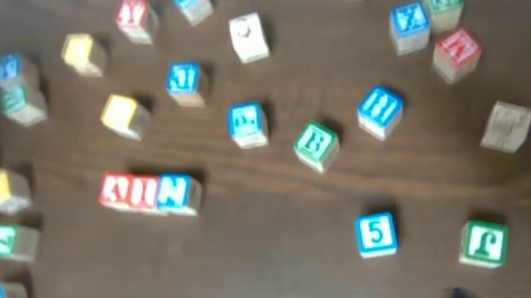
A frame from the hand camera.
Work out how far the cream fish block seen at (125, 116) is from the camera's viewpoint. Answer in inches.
Close to 17.1 in.

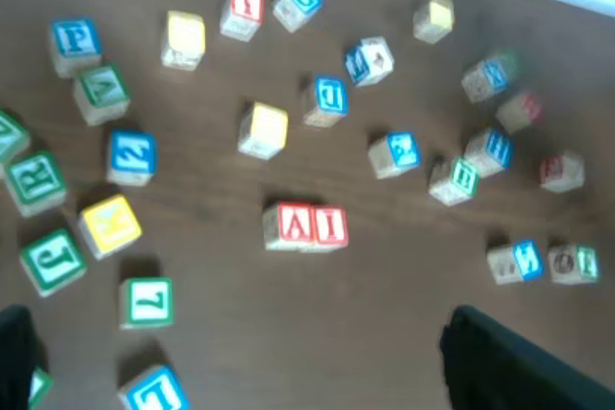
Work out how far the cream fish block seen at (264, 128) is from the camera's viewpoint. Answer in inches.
Close to 15.6 in.

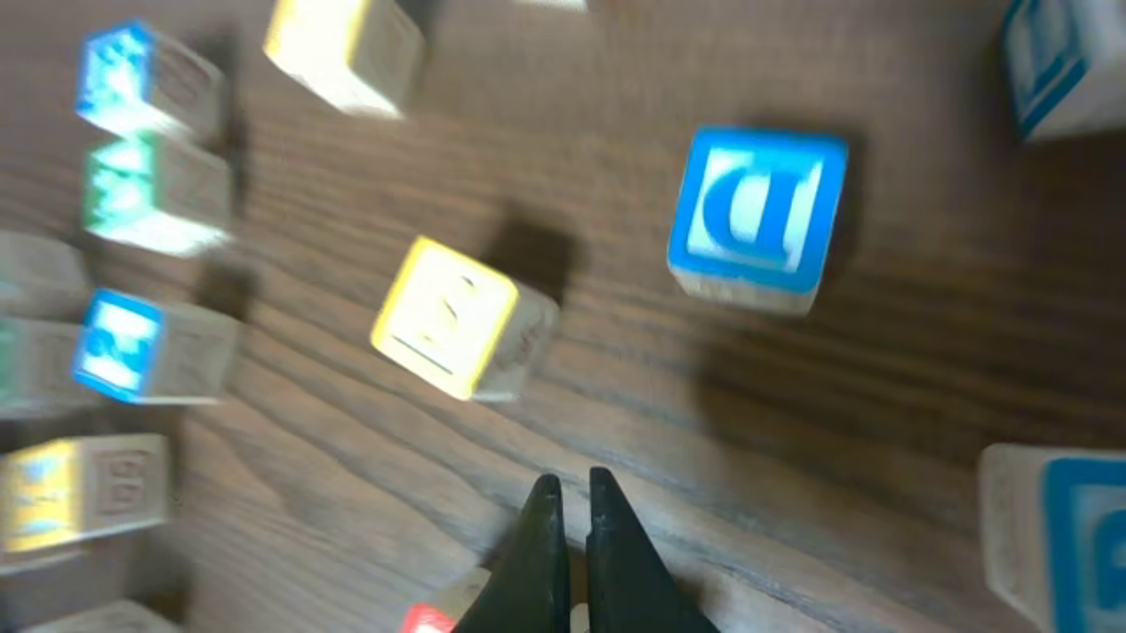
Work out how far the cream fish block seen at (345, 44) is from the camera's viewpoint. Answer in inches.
Close to 6.3 in.

